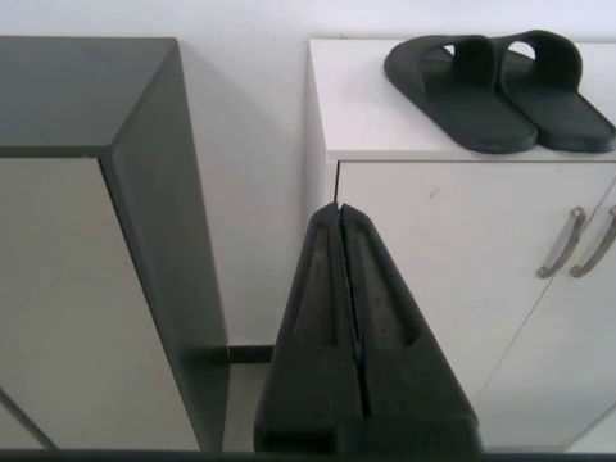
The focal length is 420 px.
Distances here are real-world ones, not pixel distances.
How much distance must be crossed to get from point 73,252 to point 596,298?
2.037 feet

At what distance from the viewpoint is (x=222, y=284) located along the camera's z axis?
0.92 meters

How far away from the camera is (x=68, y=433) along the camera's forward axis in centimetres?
70.6

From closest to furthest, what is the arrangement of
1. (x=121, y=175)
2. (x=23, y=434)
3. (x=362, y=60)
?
1. (x=121, y=175)
2. (x=362, y=60)
3. (x=23, y=434)

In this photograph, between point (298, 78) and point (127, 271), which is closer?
point (127, 271)

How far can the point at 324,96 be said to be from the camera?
0.45 m

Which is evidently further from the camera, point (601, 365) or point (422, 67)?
point (601, 365)

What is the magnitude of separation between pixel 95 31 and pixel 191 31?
131mm

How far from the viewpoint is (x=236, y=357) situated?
1.08 meters

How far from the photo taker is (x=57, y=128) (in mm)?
376

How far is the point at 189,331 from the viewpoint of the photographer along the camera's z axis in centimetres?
65.0

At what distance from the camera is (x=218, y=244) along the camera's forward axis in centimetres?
84.1

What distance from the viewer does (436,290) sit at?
1.674 feet

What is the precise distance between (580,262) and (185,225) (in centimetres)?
51.7

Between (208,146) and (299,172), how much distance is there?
6.27 inches

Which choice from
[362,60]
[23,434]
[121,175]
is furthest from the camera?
[23,434]

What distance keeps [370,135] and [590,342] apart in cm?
48.7

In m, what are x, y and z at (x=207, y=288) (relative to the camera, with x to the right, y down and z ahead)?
(-0.192, 0.109, 0.798)

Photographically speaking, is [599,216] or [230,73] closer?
[599,216]

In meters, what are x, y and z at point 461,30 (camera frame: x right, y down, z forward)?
(0.213, -0.279, 0.585)

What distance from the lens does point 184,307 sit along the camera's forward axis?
61.3 centimetres

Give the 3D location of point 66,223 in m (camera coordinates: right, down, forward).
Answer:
(-0.236, -0.007, 0.406)

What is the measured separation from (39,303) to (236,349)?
635 mm
